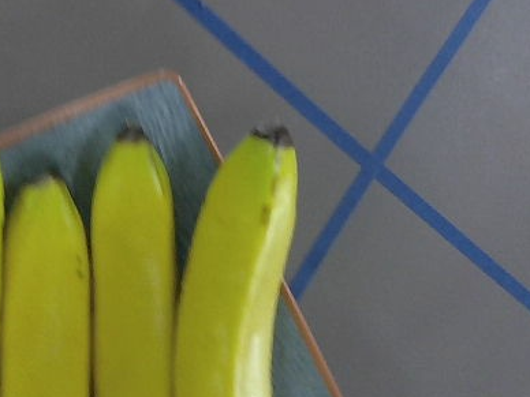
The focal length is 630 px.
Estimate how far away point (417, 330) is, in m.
0.388
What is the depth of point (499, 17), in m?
0.405
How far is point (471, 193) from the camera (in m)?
0.400
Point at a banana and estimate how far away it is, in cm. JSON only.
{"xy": [47, 310], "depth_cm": 25.5}
